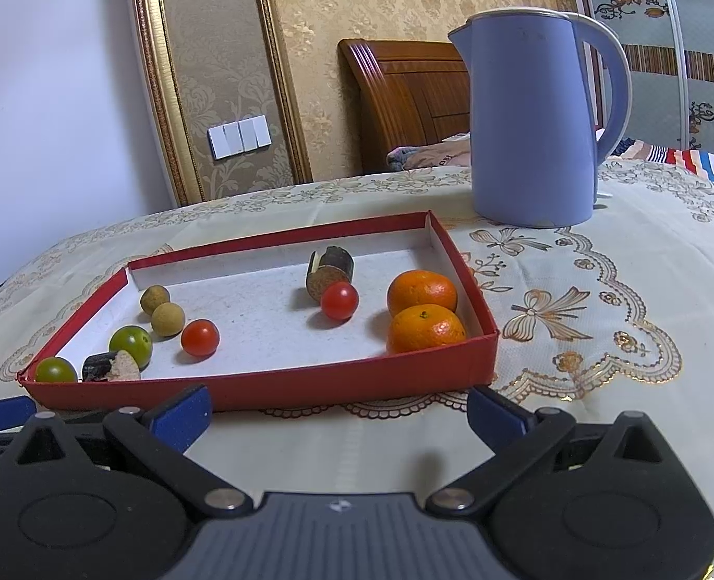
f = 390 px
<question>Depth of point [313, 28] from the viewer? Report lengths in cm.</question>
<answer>I'd estimate 105.1 cm.</answer>
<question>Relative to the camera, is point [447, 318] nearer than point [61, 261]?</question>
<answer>Yes</answer>
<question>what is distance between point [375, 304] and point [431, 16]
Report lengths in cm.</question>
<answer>I get 157.6 cm.</answer>
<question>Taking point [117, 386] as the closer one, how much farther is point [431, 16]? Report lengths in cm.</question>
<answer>Roughly 112.2 cm farther from the camera.</answer>
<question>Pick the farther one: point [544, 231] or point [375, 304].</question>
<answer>Point [544, 231] is further.</answer>
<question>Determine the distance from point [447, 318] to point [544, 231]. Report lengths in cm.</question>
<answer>Best guess: 22.9 cm.</answer>
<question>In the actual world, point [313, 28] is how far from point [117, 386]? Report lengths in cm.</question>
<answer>I'd say 125.0 cm.</answer>
